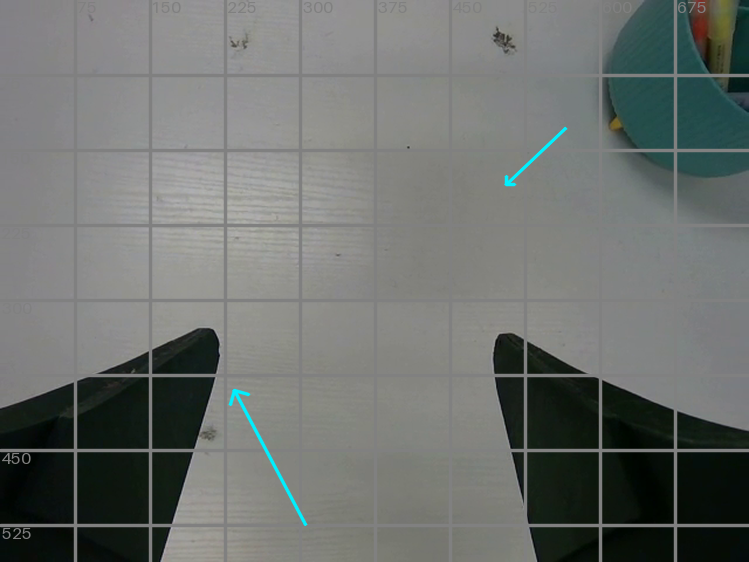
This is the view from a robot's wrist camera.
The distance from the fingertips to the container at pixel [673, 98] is 27.5 cm.
